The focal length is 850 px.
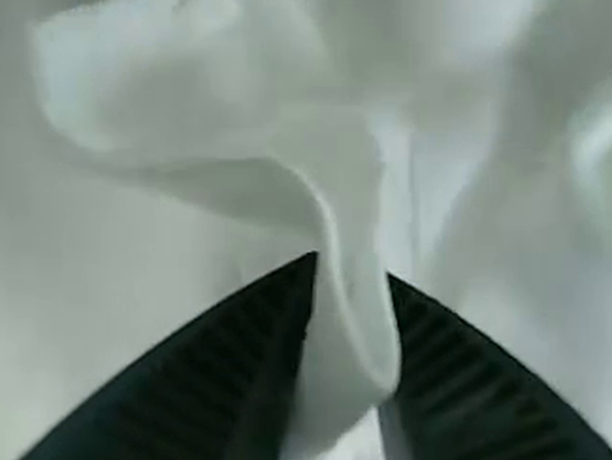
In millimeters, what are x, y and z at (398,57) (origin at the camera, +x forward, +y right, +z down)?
(149, 16, -31)

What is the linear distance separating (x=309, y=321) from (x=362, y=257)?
1.7cm

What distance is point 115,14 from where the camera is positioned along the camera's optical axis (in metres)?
0.150

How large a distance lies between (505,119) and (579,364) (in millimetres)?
50

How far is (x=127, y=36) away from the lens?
0.149 m

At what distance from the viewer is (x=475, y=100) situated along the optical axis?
0.152 m

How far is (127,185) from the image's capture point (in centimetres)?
16.3

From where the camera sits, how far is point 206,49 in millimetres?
150

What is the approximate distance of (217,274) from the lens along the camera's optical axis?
17.0 cm

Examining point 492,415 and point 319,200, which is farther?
point 319,200

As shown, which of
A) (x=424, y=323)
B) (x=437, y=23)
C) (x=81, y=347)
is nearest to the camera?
(x=424, y=323)

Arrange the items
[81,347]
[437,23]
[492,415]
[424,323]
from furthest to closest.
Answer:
[81,347], [437,23], [424,323], [492,415]

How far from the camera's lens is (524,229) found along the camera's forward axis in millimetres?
159

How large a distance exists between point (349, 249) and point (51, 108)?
0.061m

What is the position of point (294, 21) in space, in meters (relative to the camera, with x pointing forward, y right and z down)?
(0.148, -0.002, -0.037)

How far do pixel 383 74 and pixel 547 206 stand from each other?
0.040m

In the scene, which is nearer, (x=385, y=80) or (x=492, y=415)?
(x=492, y=415)

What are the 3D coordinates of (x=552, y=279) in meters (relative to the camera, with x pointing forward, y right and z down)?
(0.160, 0.047, 0.010)

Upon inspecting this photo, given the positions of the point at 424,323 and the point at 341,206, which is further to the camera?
the point at 341,206

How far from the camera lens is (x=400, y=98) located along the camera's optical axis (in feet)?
0.498

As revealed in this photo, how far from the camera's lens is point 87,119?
0.510 ft

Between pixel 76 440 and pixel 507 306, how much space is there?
0.304 feet

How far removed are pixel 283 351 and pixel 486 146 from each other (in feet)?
0.201
